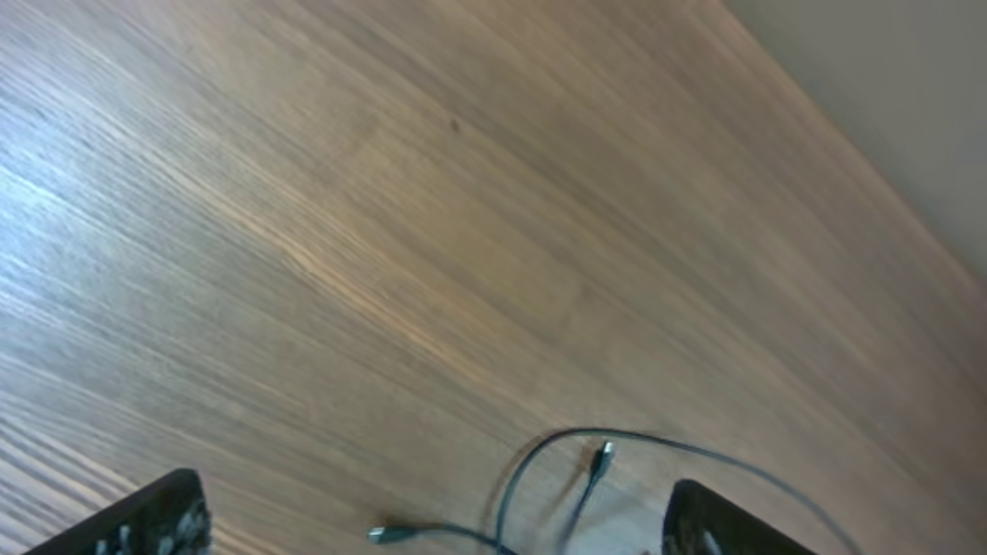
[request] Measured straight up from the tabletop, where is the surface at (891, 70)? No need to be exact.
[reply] 2 inches
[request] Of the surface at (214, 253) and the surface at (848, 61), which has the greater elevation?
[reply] the surface at (848, 61)
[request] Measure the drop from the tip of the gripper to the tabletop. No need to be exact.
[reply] 8 inches
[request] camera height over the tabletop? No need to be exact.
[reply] 11 inches
